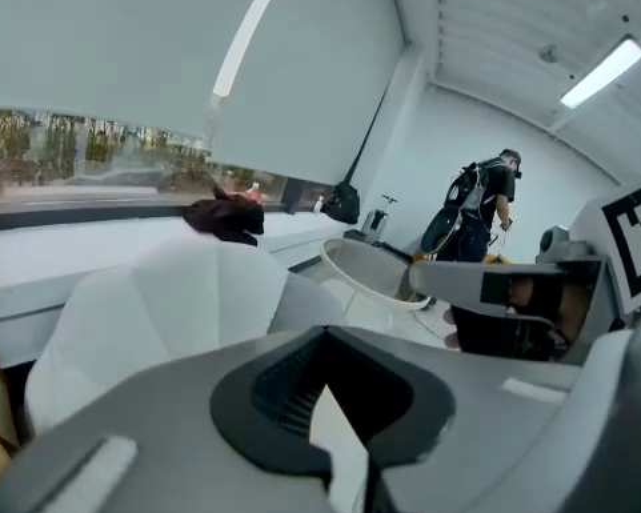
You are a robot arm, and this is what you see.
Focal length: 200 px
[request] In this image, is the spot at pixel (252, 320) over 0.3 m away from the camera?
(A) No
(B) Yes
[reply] (B)
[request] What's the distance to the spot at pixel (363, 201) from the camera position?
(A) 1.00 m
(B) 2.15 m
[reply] (B)
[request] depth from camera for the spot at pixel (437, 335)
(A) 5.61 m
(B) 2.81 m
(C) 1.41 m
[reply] (C)
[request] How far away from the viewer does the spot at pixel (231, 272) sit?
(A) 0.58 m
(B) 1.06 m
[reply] (A)
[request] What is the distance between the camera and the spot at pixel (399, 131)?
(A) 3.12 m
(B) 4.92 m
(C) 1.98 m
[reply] (C)
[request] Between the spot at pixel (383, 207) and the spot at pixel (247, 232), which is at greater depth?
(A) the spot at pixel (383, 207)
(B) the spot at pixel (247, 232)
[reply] (A)
